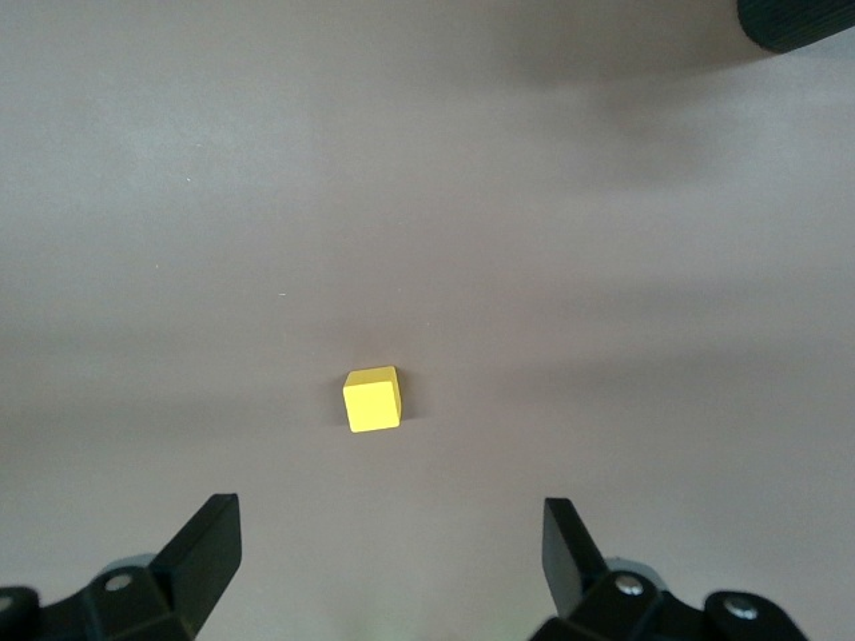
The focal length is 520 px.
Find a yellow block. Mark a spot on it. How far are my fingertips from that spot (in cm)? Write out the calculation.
Where the fingertips would meet: pixel (396, 510), depth ≈ 16.4 cm
Yellow block: pixel (372, 394), depth ≈ 49.6 cm
Ahead = object depth − fingertip depth = 49.6 − 16.4 = 33.2 cm
Right of the fingertips ≈ -4.6 cm
Down from the fingertips ≈ 0.9 cm
Distance = √(ahead² + right² + down²) = √(33.2² + (-4.6)² + 0.9²) = 33.5 cm
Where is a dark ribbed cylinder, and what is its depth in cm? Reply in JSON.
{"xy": [782, 26], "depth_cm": 42.4}
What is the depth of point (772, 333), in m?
0.54
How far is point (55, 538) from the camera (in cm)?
60.8
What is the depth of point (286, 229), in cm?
51.9
